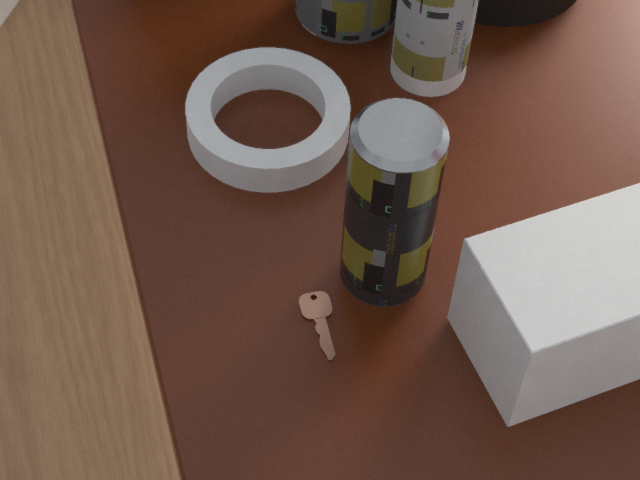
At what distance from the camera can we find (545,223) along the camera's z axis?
670 mm

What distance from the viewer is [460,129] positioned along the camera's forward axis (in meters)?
0.819

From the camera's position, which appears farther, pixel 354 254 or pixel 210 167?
pixel 210 167

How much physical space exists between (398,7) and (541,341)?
0.278 meters

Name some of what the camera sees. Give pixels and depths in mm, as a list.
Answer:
- can (391, 199): 643 mm

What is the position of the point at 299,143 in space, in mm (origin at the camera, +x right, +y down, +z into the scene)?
(-13, -62, 776)

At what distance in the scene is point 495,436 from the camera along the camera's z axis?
68.1 centimetres

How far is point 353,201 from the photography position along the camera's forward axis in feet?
2.181

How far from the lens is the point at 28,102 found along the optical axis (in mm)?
2064

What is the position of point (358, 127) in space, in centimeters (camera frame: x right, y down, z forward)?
(2.0, -6.0, 63.8)

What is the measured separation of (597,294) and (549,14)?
0.305 m

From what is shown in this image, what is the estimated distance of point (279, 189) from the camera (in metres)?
0.780

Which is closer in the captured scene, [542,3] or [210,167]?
[210,167]

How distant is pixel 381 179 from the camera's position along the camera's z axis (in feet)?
2.075

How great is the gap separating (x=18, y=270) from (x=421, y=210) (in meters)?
1.307

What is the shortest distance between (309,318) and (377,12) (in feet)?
0.797

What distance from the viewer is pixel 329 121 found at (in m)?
0.788

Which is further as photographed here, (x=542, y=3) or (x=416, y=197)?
(x=542, y=3)
